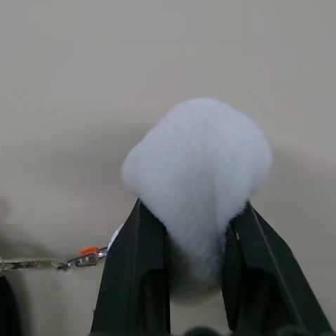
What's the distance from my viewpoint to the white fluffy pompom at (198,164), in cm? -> about 6.6 centimeters
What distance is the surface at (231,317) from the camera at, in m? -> about 0.064 meters
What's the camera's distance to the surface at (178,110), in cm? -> about 7.7 centimeters
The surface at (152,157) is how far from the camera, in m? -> about 0.068 meters
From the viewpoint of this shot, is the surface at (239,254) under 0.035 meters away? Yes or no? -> no
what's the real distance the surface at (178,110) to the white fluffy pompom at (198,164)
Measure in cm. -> about 2.0 centimeters
